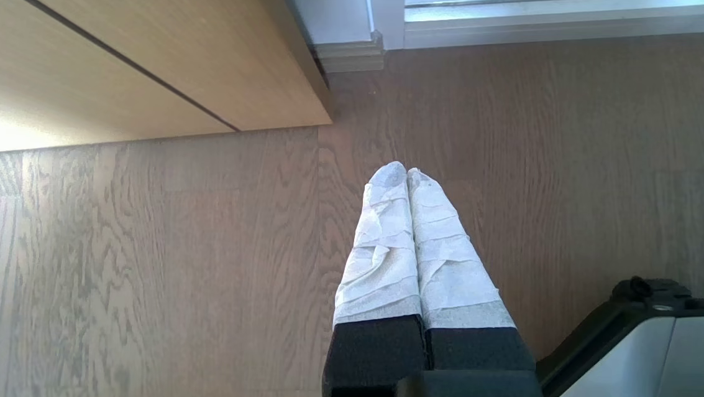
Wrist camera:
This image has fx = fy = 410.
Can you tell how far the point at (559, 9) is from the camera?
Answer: 0.580 metres.
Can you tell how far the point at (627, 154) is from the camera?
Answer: 0.621 metres.
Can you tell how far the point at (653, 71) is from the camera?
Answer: 0.628 metres.
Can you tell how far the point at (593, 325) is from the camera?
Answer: 0.551 metres.
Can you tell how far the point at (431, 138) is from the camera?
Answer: 0.655 metres.
